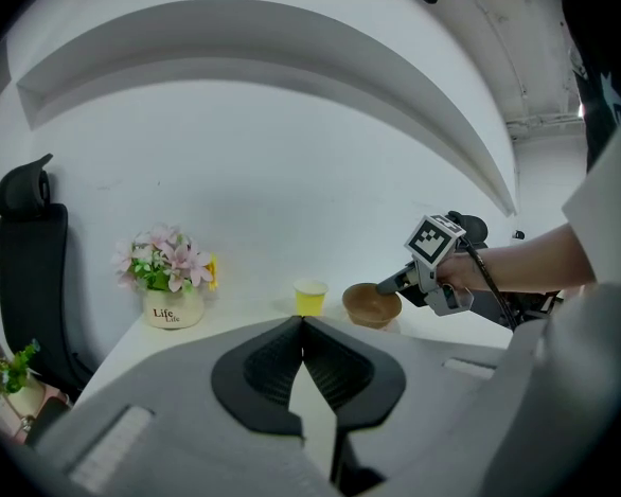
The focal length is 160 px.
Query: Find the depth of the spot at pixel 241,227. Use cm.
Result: 35.1 cm
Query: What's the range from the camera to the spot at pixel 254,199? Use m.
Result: 0.349 m
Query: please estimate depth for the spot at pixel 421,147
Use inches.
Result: 20.3 in
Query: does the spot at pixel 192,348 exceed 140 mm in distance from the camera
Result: nope
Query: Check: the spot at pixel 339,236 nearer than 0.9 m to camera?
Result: yep
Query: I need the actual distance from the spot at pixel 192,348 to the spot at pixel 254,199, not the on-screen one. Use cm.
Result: 34.0 cm
